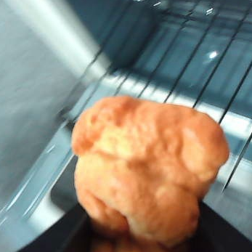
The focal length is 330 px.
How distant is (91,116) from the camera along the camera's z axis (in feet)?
0.334

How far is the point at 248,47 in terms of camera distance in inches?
11.98

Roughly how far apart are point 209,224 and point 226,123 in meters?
0.195

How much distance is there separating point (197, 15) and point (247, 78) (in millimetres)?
90

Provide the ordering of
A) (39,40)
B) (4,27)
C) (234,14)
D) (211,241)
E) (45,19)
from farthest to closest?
(4,27), (39,40), (234,14), (45,19), (211,241)

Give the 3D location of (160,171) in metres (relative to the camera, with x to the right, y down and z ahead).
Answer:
(0.010, 0.013, 0.093)

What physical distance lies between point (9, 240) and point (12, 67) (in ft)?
0.842

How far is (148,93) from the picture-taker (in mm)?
314

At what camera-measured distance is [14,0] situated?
26.0 centimetres

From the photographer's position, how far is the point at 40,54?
479 mm

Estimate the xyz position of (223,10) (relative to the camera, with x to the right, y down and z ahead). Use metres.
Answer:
(0.096, -0.114, 0.319)

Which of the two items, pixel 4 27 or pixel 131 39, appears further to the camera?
pixel 4 27

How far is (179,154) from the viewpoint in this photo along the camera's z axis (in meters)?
0.095

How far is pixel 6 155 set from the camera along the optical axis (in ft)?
1.354

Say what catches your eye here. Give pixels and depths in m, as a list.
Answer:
- rack [249,97]: 0.281 m
- bread [144,165]: 0.093 m

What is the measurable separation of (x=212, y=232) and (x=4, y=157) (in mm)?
367

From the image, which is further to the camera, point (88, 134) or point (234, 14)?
point (234, 14)

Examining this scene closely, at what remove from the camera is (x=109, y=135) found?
0.098 meters
